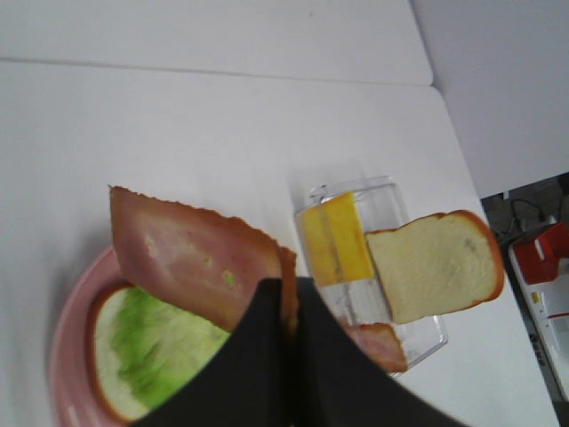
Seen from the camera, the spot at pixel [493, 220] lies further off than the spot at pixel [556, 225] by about 35.9 cm.
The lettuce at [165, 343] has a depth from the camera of 32.3 cm.
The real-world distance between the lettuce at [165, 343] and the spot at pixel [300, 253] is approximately 18.3 cm.
